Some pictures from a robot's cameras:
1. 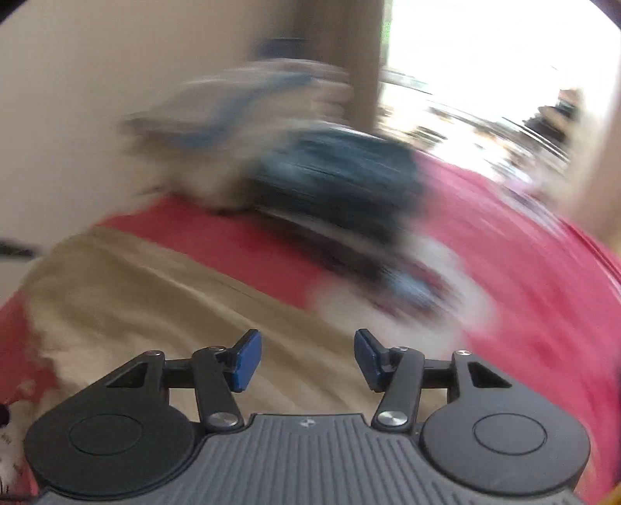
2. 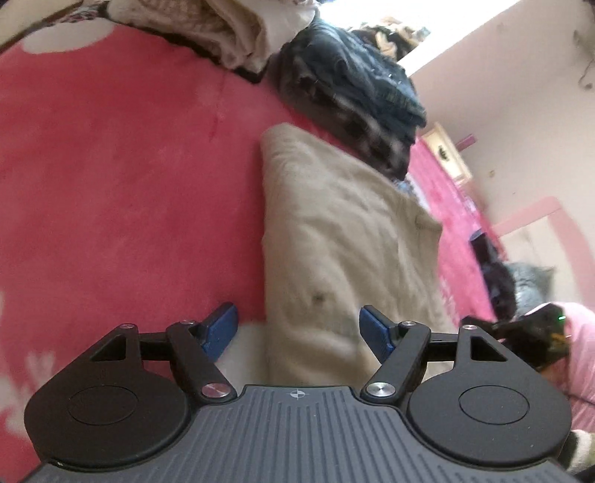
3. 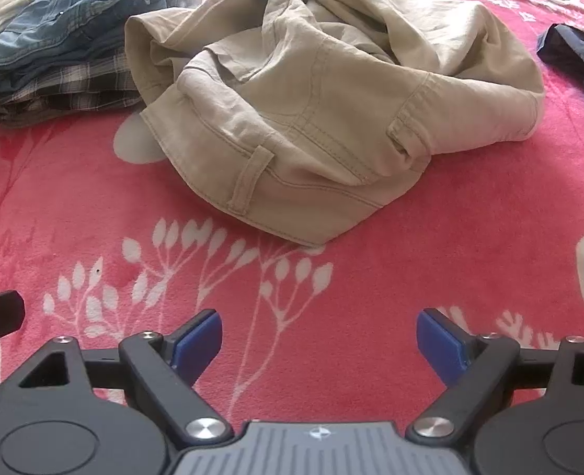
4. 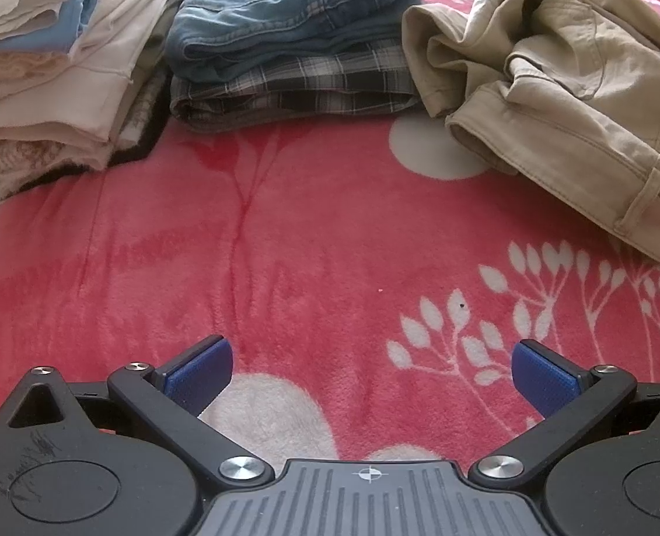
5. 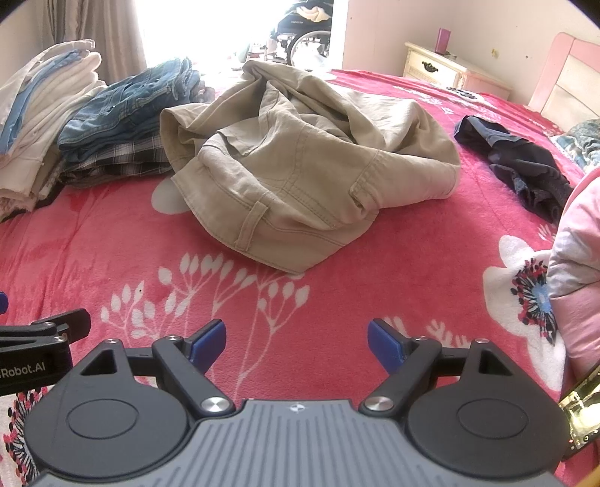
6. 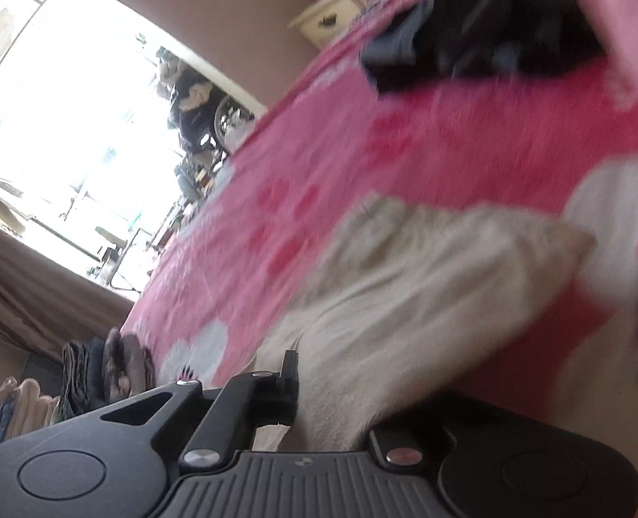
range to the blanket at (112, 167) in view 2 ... 121 mm
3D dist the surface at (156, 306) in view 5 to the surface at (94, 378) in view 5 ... 230 mm
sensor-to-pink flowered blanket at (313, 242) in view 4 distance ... 341 mm
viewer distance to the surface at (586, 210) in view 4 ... 268 mm
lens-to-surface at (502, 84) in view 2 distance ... 1367 mm
